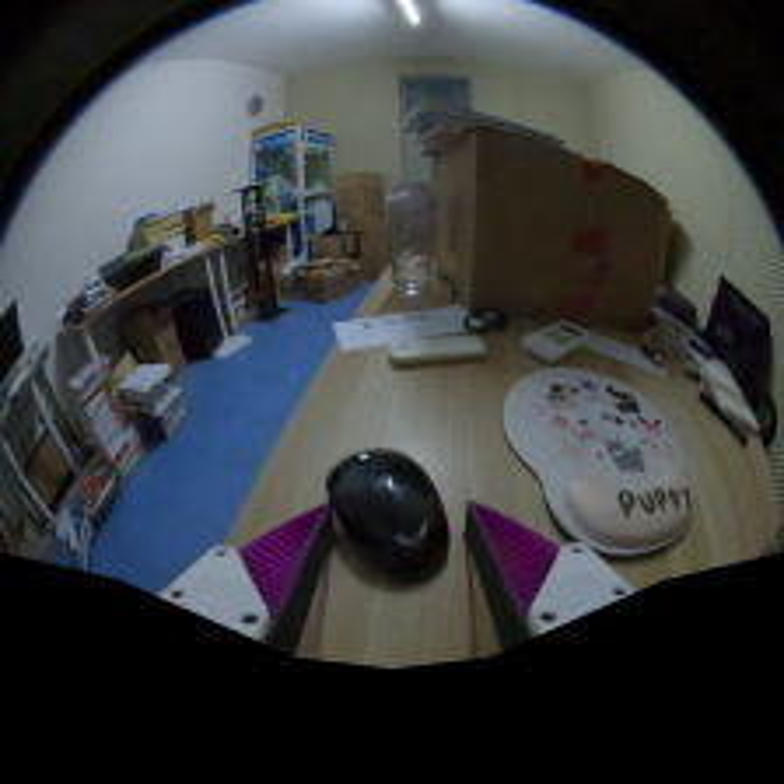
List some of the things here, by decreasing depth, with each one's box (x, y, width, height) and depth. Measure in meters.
large cardboard box: [357, 217, 31, 63]; 2.923 m
small cardboard box: [332, 172, 53, 56]; 2.732 m
large cardboard box: [294, 259, 66, 45]; 2.578 m
small cardboard box: [182, 203, 32, 42]; 1.730 m
small cardboard box: [119, 304, 67, 74]; 1.459 m
book stack: [119, 364, 67, 80]; 1.098 m
clear plastic bottle: [385, 182, 49, 112]; 0.465 m
white paper sheet: [332, 304, 137, 46]; 0.449 m
white paper sheet: [584, 332, 84, 46]; 0.419 m
large cardboard box: [430, 130, 238, 199]; 0.384 m
white calculator: [522, 322, 66, 42]; 0.384 m
white remote control: [388, 336, 98, 28]; 0.371 m
mouse pad: [504, 368, 189, 188]; 0.224 m
black computer mouse: [326, 448, 122, 130]; 0.171 m

